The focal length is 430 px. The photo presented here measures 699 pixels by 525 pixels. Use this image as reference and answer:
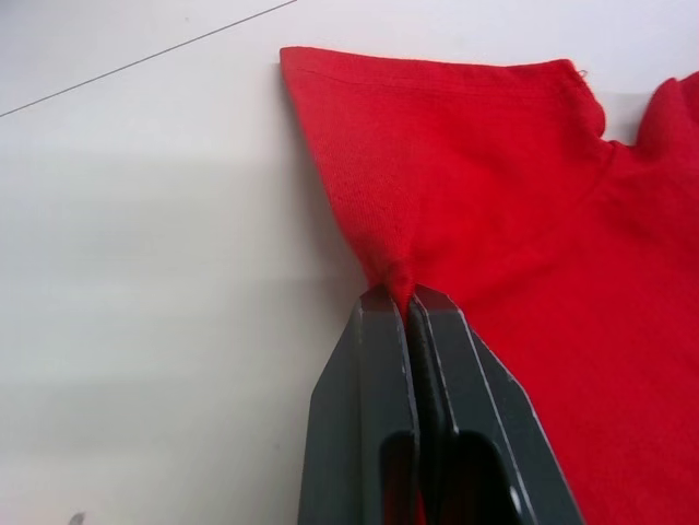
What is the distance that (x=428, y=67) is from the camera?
15.2 centimetres

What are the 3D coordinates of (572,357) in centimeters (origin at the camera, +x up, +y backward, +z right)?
(-2.3, -10.4, 5.5)

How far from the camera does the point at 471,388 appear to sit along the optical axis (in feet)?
0.199

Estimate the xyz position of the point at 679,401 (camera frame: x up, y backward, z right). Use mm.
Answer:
(-33, -99, 77)

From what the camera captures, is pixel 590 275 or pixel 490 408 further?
pixel 590 275

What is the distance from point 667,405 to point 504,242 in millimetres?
53

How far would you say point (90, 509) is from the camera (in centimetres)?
9.3

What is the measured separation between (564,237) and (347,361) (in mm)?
87

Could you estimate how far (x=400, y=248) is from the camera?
9.2 centimetres

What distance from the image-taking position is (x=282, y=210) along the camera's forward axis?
0.433 feet

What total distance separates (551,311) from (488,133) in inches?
2.46

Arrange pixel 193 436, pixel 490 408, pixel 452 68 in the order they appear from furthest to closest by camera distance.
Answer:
pixel 452 68
pixel 193 436
pixel 490 408

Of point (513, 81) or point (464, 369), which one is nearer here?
point (464, 369)

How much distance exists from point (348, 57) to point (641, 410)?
0.441ft

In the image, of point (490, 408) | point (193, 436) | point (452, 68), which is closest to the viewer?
point (490, 408)

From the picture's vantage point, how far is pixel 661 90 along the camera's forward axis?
0.173 metres

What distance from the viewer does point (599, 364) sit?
103 mm

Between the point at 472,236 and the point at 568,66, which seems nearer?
the point at 472,236

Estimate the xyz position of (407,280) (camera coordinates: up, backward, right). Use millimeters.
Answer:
(-4, -83, 11)

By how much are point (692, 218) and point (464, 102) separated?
80mm

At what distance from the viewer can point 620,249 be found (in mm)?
127

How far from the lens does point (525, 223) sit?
0.123m
